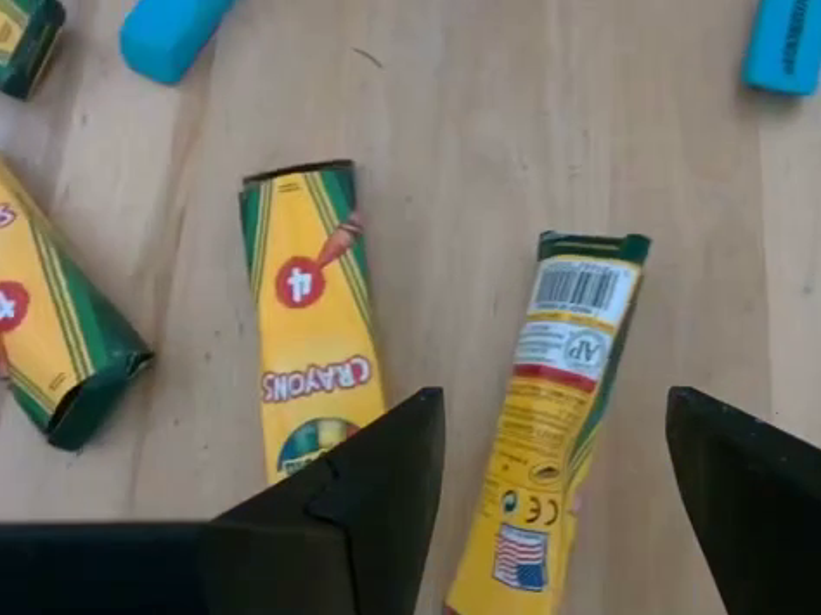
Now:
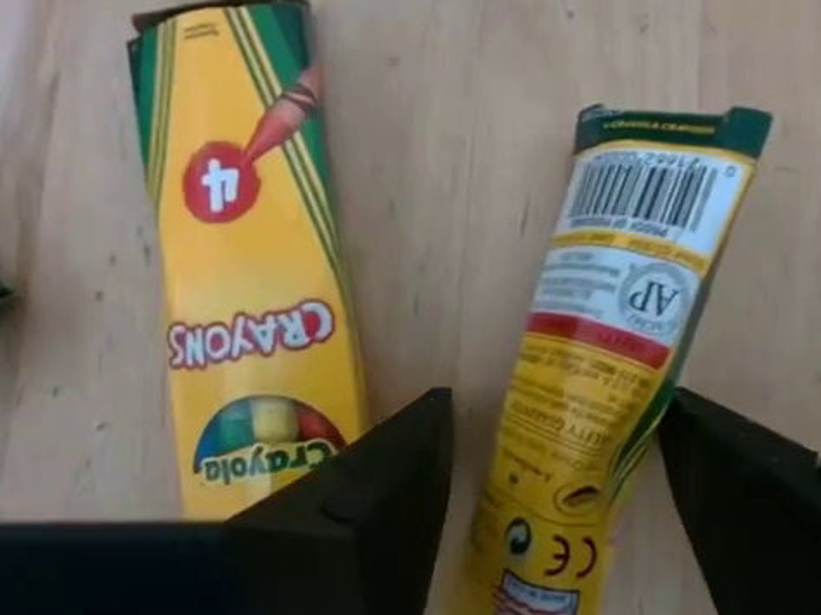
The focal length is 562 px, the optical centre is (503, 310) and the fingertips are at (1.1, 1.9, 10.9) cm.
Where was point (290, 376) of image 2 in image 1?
[343, 405]
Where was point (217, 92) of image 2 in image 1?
[298, 225]
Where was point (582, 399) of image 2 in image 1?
[543, 413]
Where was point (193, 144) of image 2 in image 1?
[281, 258]
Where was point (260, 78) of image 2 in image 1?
[325, 216]
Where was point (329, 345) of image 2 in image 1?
[368, 385]
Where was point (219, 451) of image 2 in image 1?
[295, 455]
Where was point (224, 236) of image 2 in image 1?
[301, 316]
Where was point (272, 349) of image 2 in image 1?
[332, 388]
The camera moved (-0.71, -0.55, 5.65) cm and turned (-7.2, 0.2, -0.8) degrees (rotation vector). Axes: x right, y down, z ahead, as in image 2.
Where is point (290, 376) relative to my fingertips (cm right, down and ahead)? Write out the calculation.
Same point in image 1: (343, 405)
Lens distortion: small
Without the rotation = (343, 405) rotated by (7.2, -0.2, 0.8) degrees = (342, 331)
Parallax in x = 342 - 290 = 52 px
Pixels from centre = 342 - 503 = -161 px
Depth = (focal length * move right - pixels from centre * move ahead) / parallax = (562 * (-0.71) - (-161) * 5.65) / 52 = (-399.02 - (-909.65)) / 52 = 510.63 / 52 = 9.8 cm
Right of the camera = (x - centre x) * depth / focal length = (290 - 503) * 9.8 / 562 = -3.7 cm
Down from the camera = (y - centre y) * depth / focal length = (376 - 310) * 9.8 / 562 = 1.2 cm
Offset = (right, down, depth) - fingertips = (-3.7, 1.2, 9.8) - (1.1, 1.9, 10.9) = (-4.8, -0.7, -1.1) cm
Between the fingers? maybe
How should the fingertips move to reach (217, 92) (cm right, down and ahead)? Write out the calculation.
Same point in image 1: (298, 225)
Lens distortion: small
Without the rotation = (298, 225) rotated by (7.2, -0.2, 0.8) degrees = (292, 148)
Parallax in x = 292 - 217 = 75 px
Pixels from centre = 292 - 503 = -211 px
Depth = (focal length * move right - pixels from centre * move ahead) / parallax = (562 * (-0.71) - (-211) * 5.65) / 75 = (-399.02 - (-1192.15)) / 75 = 793.13 / 75 = 10.6 cm
Right of the camera = (x - centre x) * depth / focal length = (217 - 503) * 10.6 / 562 = -5.4 cm
Down from the camera = (y - centre y) * depth / focal length = (92 - 310) * 10.6 / 562 = -4.1 cm
Offset = (right, down, depth) - fingertips = (-5.4, -4.1, 10.6) - (1.1, 1.9, 10.9) = (-6.5, -6.0, -0.3) cm
Between the fingers? no
